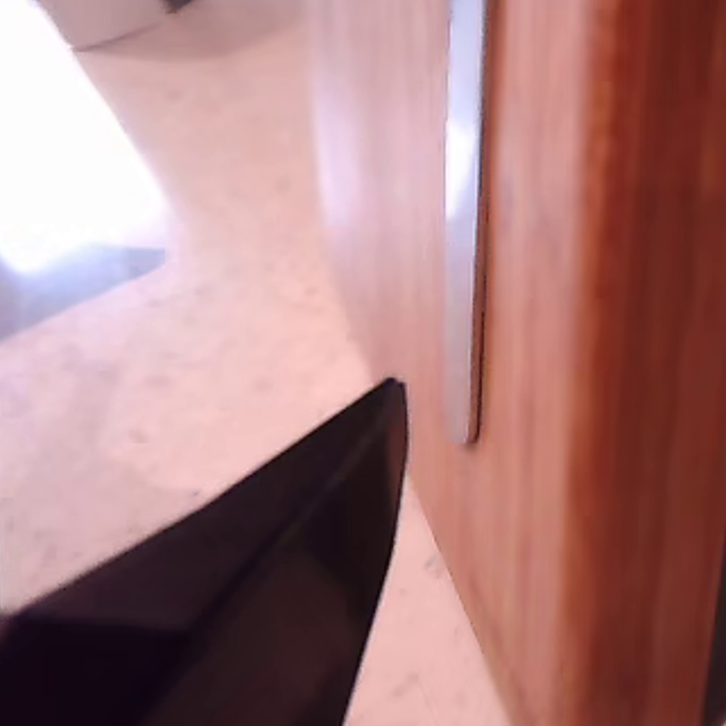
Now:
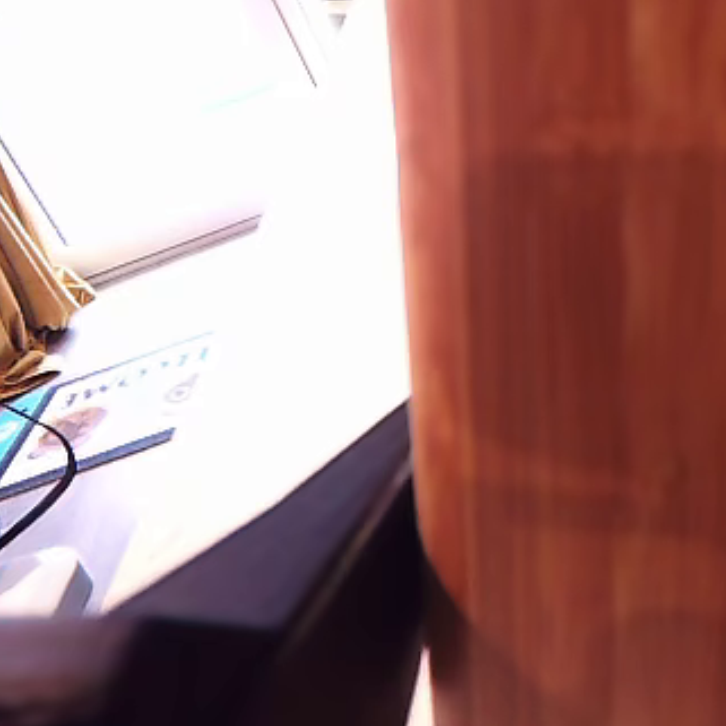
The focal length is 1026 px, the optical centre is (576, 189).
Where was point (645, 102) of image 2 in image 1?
[721, 95]
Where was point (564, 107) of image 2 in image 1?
[687, 102]
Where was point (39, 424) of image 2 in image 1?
out of view
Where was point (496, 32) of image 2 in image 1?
[661, 71]
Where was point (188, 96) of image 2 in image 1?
out of view
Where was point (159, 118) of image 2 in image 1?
out of view
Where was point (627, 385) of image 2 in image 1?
[704, 235]
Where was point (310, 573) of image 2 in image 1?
on the gripper
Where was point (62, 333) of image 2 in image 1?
out of view
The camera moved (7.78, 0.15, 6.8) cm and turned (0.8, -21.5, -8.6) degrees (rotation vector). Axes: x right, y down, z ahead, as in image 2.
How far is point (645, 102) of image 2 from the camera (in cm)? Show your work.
Match in image 1: (721, 95)
Lens distortion: small
Without the rotation = (721, 95) rotated by (-0.8, 21.5, 8.6) degrees = (1170, 155)
Disparity in x = 1170 − 645 = 525 px
Pixels from centre = 1170 − 576 = 594 px
Depth = (focal length × move right − pixels from centre × move ahead) ÷ disparity = (1026 × 7.78 − 594 × 6.8) ÷ 525 = (7982.28 − 4039.2) ÷ 525 = 3943.08 ÷ 525 = 7.5 cm
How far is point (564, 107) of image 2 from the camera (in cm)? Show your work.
Match in image 1: (687, 102)
Lens distortion: small
Without the rotation = (687, 102) rotated by (-0.8, 21.5, 8.6) degrees = (1125, 158)
Disparity in x = 1125 − 564 = 561 px
Pixels from centre = 1125 − 576 = 549 px
Depth = (focal length × move right − pixels from centre × move ahead) ÷ disparity = (1026 × 7.78 − 549 × 6.8) ÷ 561 = (7982.28 − 3733.2) ÷ 561 = 4249.08 ÷ 561 = 7.6 cm
